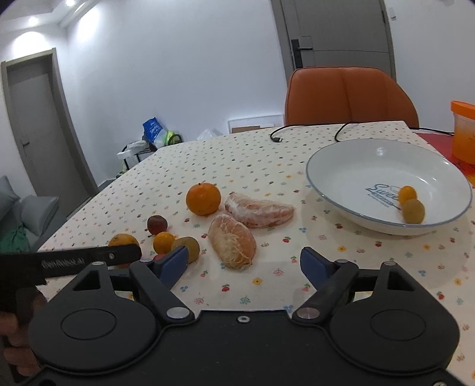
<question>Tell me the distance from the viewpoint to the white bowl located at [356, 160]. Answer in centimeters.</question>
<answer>28.3 cm.</answer>
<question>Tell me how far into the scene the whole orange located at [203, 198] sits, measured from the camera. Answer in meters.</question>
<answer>0.261 m.</answer>
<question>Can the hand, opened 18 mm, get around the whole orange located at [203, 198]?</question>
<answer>No.</answer>
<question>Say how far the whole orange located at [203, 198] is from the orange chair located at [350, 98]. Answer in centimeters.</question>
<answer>63.7 cm.</answer>
